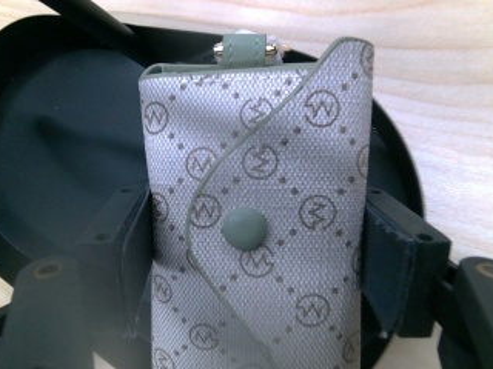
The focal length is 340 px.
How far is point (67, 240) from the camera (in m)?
0.208
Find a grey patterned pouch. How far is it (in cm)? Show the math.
Location: (256, 128)
Edges: (153, 202), (362, 202)
Apparent span = 362 - 153 = 209 px
True span ≈ 5.1 cm
Depth = focal length × true span / apparent span = 340 × 5.1 / 209 = 8.3 cm
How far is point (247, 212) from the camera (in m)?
0.079
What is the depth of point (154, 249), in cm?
8.9
